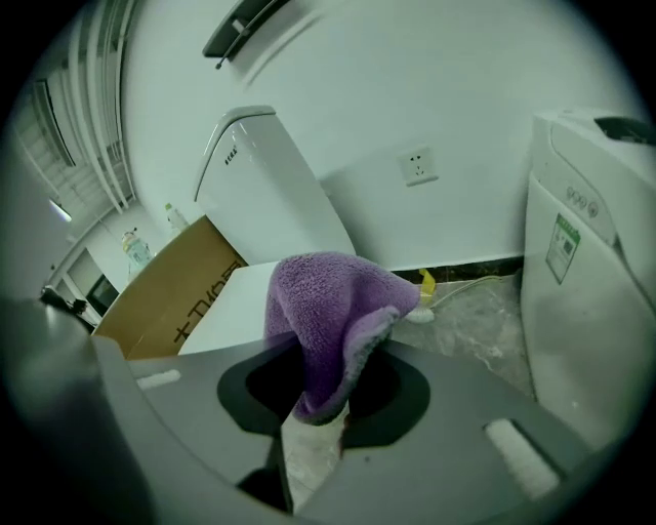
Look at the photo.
depth of the spot at pixel (339, 275) (inches): 4
the purple cloth near (333, 307) camera range (inches): 3
camera depth of the spot at pixel (188, 251) (inches): 16
3D dist the spot at pixel (411, 258) to the purple cloth near (333, 307) (inches): 21
foreground pick, the spot at pixel (411, 258) vs the spot at pixel (289, 234): spot at pixel (289, 234)
the spot at pixel (295, 337) depth (inches): 3
distance from the spot at pixel (295, 337) to the spot at pixel (188, 251) (inches): 21
the spot at pixel (327, 366) depth (inches): 3
